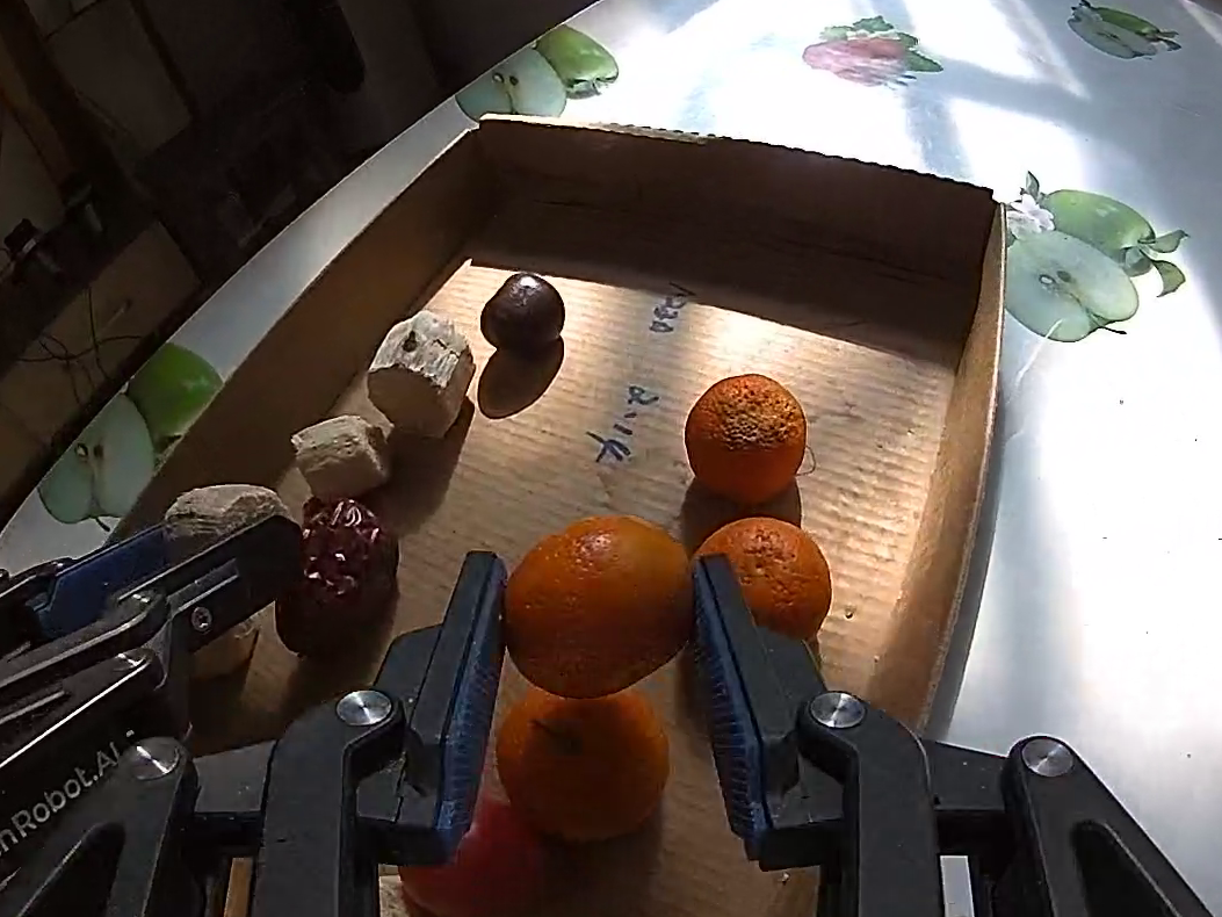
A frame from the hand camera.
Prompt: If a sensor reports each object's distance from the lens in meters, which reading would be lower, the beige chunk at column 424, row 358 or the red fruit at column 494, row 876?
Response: the red fruit

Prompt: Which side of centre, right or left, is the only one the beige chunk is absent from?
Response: right

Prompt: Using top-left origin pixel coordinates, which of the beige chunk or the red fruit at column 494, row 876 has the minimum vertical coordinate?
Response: the beige chunk

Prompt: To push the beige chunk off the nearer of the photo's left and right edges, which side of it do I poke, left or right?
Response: right

